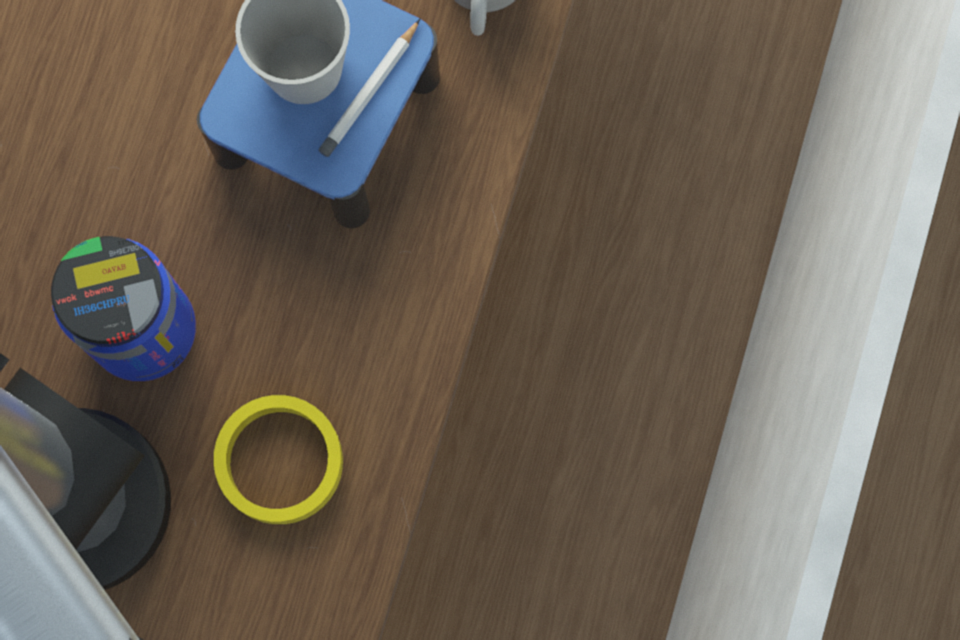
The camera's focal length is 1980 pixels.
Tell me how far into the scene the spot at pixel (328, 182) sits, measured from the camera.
Approximately 144 centimetres.
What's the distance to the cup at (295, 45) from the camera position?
Approximately 145 centimetres.
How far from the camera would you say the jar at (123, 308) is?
Approximately 136 centimetres.
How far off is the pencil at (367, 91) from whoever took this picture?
Approximately 144 centimetres.
